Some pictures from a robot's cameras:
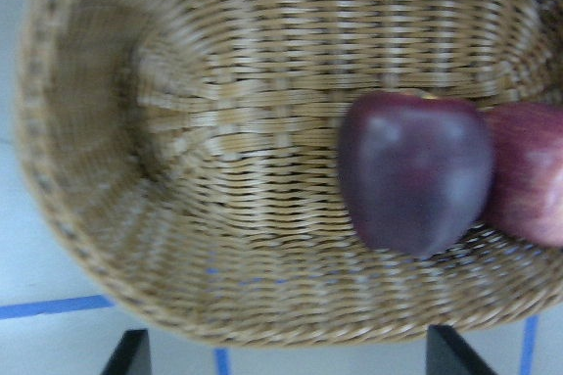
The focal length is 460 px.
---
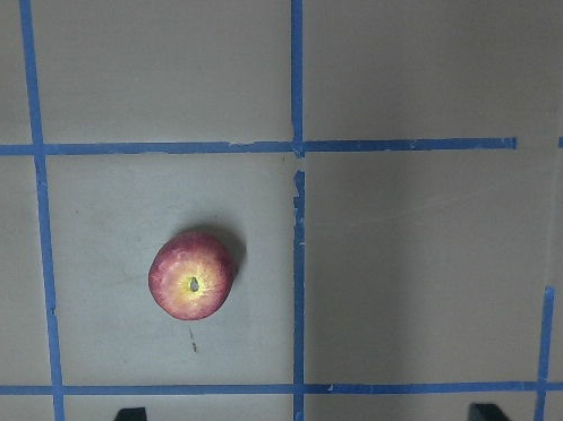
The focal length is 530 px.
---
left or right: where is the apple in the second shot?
left
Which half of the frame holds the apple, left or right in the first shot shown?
right
